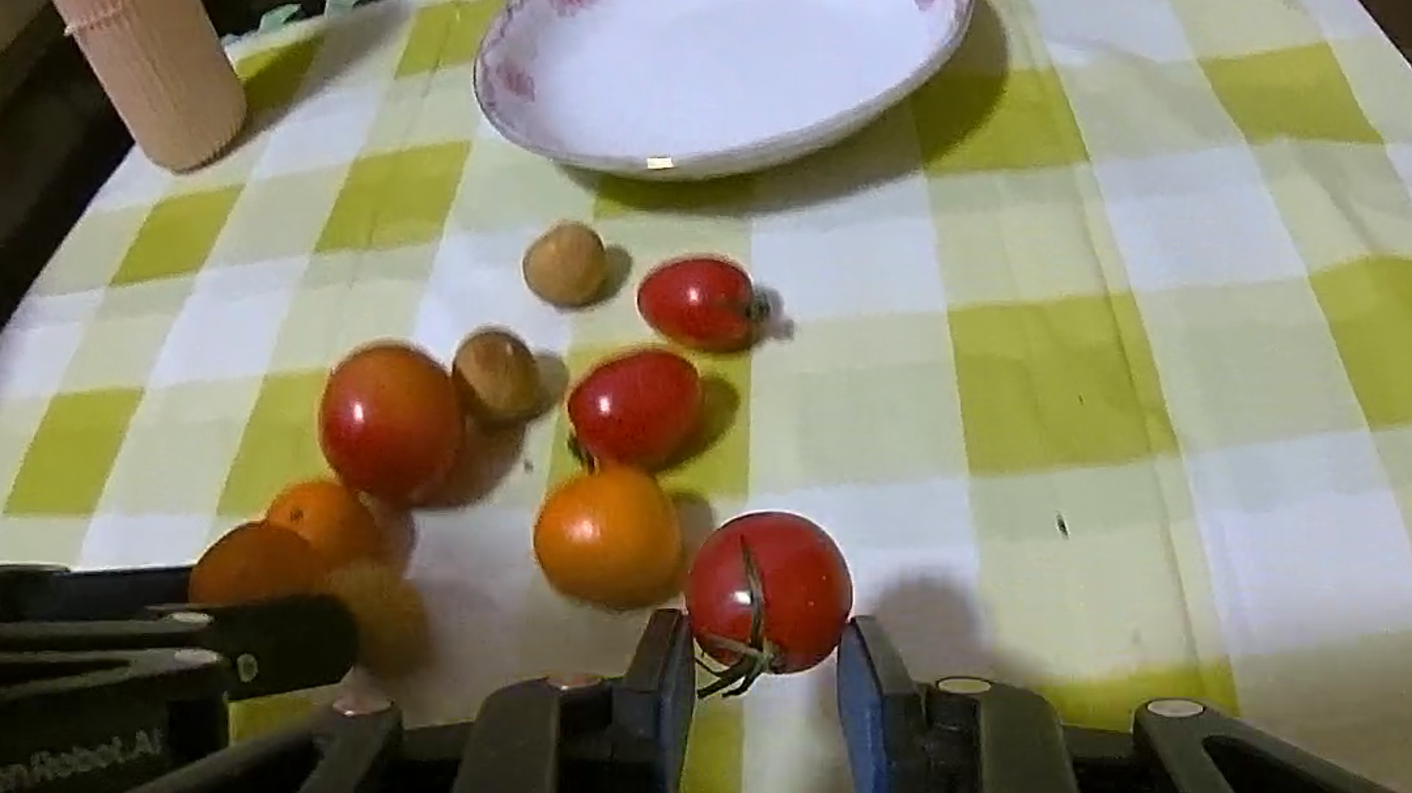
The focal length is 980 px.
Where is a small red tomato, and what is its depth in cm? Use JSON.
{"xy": [637, 403], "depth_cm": 24.4}
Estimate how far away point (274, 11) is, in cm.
46.9
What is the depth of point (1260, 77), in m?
0.308
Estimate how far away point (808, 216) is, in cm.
30.4
